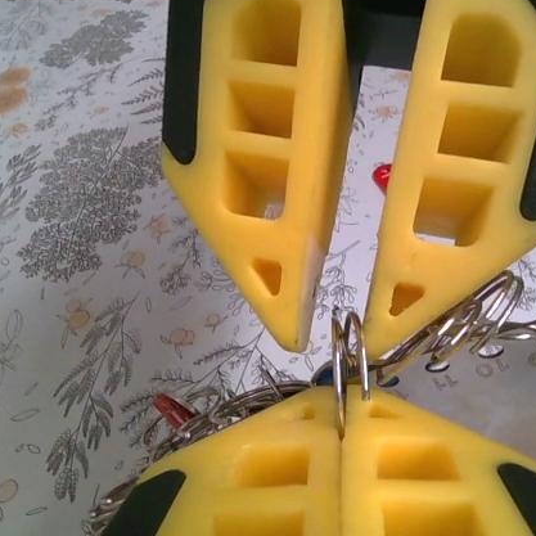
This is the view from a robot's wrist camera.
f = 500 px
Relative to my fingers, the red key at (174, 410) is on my left.
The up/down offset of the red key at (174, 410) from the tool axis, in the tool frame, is 11cm down.
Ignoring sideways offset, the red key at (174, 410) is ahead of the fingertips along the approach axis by 10cm.
